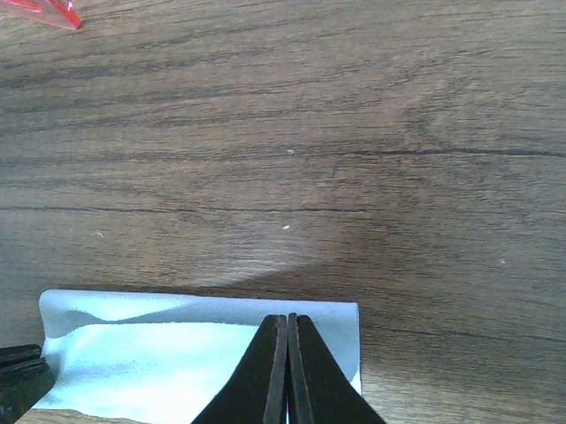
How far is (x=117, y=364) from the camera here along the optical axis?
137 mm

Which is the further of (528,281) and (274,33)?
(274,33)

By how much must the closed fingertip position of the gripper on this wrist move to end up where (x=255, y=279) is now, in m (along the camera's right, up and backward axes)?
(-0.012, 0.009, -0.037)

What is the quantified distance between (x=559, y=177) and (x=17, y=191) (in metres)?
0.219

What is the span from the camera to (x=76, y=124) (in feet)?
0.500

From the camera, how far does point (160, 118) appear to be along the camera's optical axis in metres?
0.142

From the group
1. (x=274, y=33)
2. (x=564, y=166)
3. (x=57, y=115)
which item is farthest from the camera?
(x=57, y=115)

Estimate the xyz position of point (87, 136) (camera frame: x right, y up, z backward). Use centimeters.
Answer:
(-8.6, 3.3, -15.1)

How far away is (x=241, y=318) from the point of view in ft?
0.423

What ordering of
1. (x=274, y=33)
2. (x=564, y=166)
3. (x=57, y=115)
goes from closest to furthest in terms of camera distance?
1. (x=564, y=166)
2. (x=274, y=33)
3. (x=57, y=115)

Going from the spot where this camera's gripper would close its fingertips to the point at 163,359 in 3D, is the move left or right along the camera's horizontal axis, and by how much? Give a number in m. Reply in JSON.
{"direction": "left", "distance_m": 0.048}

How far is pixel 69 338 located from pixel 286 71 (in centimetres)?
14.0

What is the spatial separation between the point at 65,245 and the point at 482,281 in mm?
169

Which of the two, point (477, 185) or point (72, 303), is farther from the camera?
point (72, 303)

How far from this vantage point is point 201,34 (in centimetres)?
13.7

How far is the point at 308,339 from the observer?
0.077 metres

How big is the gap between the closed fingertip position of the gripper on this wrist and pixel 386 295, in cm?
4.3

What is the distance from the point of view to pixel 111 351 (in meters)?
0.138

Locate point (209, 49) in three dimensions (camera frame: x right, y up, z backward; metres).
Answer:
(-0.029, 0.065, -0.136)

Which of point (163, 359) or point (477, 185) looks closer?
point (477, 185)

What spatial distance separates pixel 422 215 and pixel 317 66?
65mm

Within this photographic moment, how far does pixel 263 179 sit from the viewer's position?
13.1 cm

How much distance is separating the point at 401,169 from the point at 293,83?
0.050m

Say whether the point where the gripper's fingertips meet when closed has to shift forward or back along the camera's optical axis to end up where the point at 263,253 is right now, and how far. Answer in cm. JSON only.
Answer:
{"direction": "forward", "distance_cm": 3.6}

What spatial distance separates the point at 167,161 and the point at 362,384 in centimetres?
11.3

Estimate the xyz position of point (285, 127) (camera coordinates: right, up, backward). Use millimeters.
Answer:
(1, 31, -129)

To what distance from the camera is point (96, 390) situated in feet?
0.453
